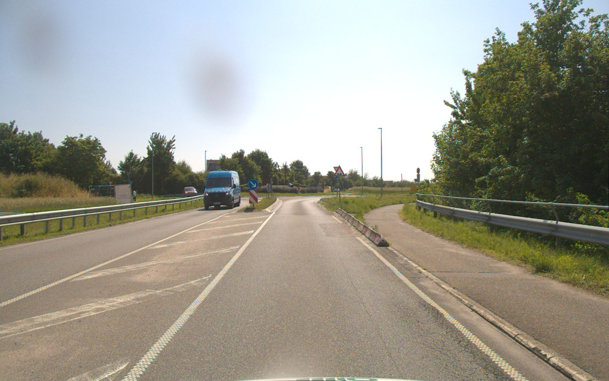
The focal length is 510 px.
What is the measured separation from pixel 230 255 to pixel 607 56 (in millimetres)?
11557

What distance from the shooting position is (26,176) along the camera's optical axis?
6850cm

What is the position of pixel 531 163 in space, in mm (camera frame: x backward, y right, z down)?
(-14613, 6345, -656)

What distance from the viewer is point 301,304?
265 inches

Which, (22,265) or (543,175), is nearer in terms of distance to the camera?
(22,265)

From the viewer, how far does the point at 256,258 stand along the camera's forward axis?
35.4ft

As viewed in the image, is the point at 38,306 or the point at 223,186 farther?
the point at 223,186

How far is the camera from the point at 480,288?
756cm

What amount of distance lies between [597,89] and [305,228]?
32.2 feet

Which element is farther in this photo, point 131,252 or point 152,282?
point 131,252

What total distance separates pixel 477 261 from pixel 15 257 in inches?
391

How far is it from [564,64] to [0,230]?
17.3m

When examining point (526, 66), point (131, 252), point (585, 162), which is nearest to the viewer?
point (131, 252)

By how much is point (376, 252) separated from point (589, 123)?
28.4 feet

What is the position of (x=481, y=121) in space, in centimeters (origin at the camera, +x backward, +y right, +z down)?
(-2449, 820, -299)

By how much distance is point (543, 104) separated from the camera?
1465 cm

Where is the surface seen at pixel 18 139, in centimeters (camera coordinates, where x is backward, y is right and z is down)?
(-6847, -3887, -613)

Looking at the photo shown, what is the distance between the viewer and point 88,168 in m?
62.5

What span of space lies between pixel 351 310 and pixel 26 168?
237ft

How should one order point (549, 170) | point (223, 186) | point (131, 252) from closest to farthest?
point (131, 252) < point (549, 170) < point (223, 186)

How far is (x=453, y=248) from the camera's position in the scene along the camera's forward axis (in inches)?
510

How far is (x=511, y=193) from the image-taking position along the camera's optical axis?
1666 centimetres

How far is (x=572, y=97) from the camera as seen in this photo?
47.9ft
